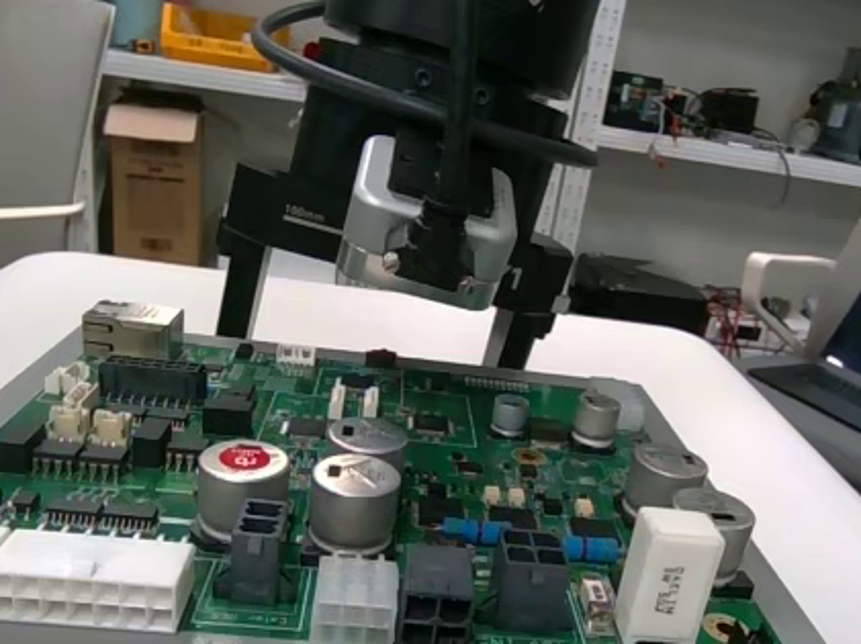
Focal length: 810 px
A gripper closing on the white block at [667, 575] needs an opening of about 1.6 cm.
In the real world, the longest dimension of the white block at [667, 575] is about 2.5 cm.
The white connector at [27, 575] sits 13.2 cm from the camera.
